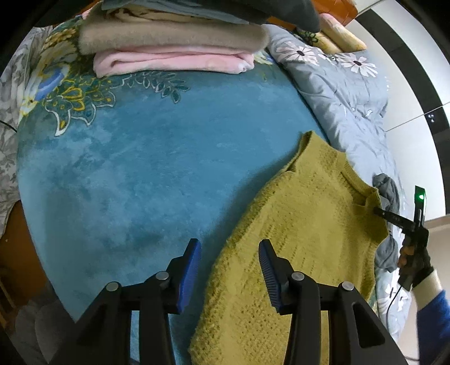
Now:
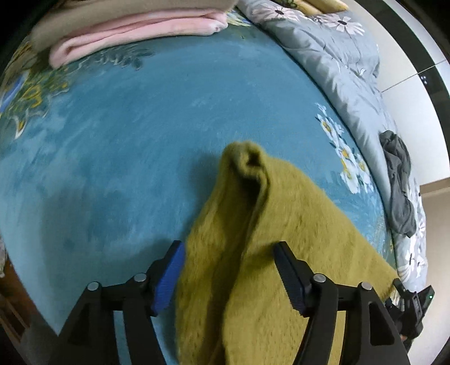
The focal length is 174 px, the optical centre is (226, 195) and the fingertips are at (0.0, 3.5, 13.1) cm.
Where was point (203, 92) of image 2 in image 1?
[228, 134]
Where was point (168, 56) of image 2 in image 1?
[201, 93]
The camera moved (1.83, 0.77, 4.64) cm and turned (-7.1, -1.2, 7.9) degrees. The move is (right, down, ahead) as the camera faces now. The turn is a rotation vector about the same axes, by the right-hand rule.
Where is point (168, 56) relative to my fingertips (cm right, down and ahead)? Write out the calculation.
Same point in image 1: (201, 93)
Lens distortion: too large to triangulate
Estimated depth: about 16.7 cm
Right of the camera: about -7.9 cm
Down from the camera: about -18.9 cm
Offset = (right, down, depth) - fingertips = (-7.9, -18.9, 16.7) - (0.0, 3.5, 13.1) = (-7.9, -22.4, 3.6) cm
Between the fingers? no
